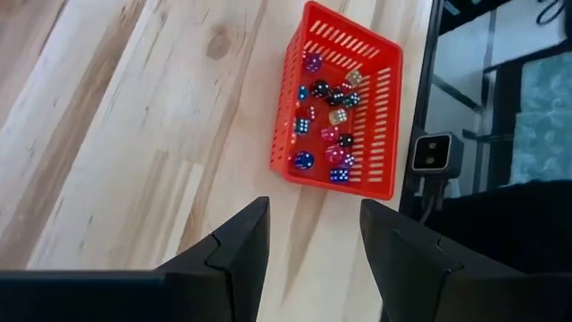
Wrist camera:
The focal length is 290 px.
How far does the red die at x=334, y=151 sit to either side of the jaws (centimeters)? Number only. Count right as positive.
Answer:
3.6
wrist cam says up or down from the tool axis for the red basket at x=352, y=48?
Answer:
up
Can you confirm the red basket at x=352, y=48 lies to the right of the end effector? (yes/no)
Answer:
yes
How far ahead along the tool axis is the red basket at x=352, y=48 from the TCP (centimeters)? Number only.
Answer:
21.2
